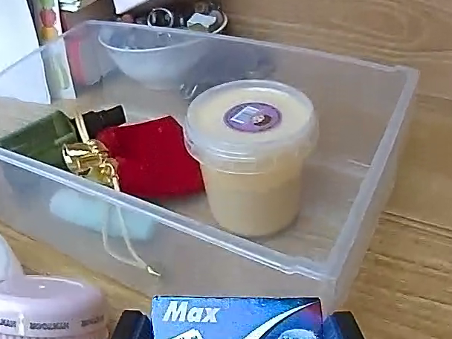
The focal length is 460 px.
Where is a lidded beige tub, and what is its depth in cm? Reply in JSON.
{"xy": [252, 163], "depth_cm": 21.0}
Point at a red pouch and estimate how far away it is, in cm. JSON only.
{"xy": [152, 156], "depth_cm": 28.8}
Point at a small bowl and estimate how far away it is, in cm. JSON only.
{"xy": [148, 56], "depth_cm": 33.2}
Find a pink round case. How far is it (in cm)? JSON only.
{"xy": [40, 320], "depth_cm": 16.0}
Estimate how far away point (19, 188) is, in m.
0.220
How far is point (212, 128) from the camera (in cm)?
22.5
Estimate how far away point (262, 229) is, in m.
0.251
